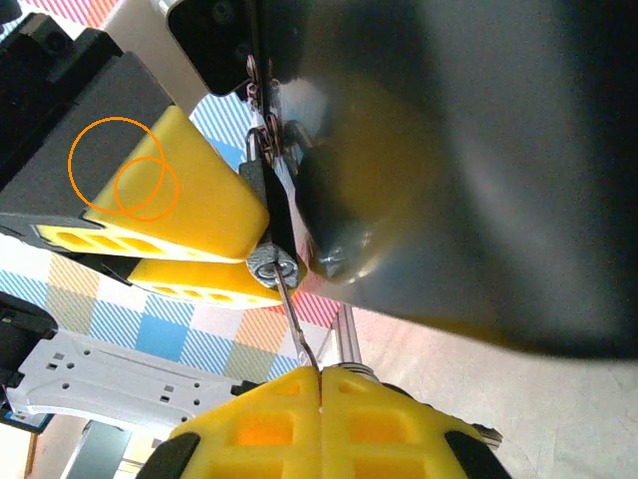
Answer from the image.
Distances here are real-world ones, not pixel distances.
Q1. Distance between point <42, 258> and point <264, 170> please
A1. Point <42, 258> and point <264, 170> sit about 73.5 centimeters from each other.

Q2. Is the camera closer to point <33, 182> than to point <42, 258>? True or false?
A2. True

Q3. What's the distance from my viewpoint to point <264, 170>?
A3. The depth of point <264, 170> is 11.2 centimeters.

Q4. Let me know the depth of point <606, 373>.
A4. The camera sees point <606, 373> at a depth of 18.9 centimeters.

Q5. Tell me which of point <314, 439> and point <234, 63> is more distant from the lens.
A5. Of point <314, 439> and point <234, 63>, the more remote from the camera is point <234, 63>.

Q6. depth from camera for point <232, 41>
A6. Measured from the camera, point <232, 41> is 15.4 centimeters away.

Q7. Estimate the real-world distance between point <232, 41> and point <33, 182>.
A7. Measured in 3D, the distance from point <232, 41> to point <33, 182> is 9.5 centimeters.

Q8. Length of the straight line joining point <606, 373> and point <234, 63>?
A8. From point <606, 373> to point <234, 63> it is 22.4 centimeters.

